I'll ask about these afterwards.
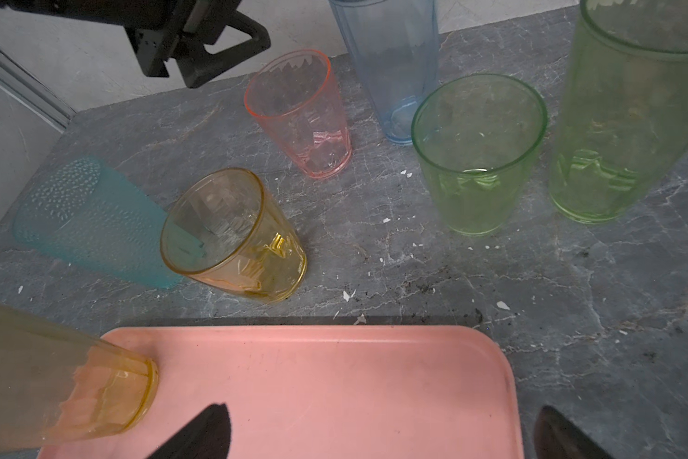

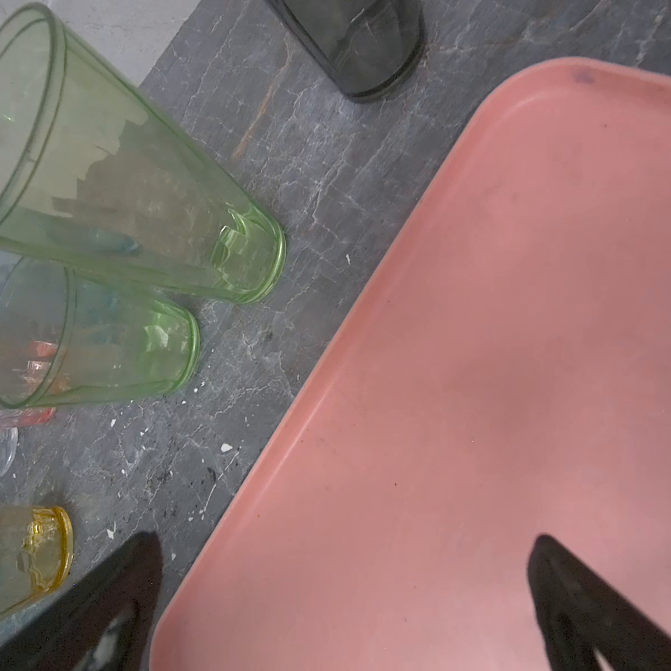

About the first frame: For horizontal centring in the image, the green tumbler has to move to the left.
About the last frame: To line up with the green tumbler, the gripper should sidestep left.
